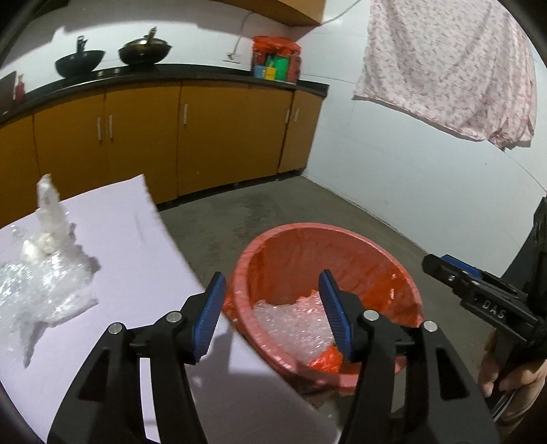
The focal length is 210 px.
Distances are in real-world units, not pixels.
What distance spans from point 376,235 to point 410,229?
0.303 m

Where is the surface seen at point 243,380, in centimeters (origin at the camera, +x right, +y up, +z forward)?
(-2.4, -13.3, 13.7)

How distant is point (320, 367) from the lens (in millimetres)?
237

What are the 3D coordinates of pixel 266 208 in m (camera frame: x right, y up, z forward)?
(-0.040, 0.083, 1.323)

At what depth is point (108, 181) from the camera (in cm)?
76.4

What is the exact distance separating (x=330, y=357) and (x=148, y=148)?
106.1 centimetres

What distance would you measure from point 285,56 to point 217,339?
1867mm

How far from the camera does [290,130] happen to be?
143.4 centimetres

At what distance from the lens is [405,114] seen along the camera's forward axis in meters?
1.070

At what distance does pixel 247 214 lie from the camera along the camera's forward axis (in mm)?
1231

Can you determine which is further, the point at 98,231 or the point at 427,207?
the point at 427,207

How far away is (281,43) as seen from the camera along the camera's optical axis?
1.256 meters

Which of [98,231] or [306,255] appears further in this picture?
[306,255]

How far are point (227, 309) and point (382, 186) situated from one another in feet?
4.824

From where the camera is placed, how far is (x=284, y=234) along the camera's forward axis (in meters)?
0.336

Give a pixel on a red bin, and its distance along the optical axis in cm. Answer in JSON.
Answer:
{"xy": [373, 246], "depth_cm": 34.4}

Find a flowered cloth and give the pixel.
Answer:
(451, 68)

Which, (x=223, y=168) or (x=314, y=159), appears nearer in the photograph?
(x=223, y=168)

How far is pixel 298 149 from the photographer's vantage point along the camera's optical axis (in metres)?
1.624

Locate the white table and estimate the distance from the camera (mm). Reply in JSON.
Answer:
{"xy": [130, 246], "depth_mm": 234}
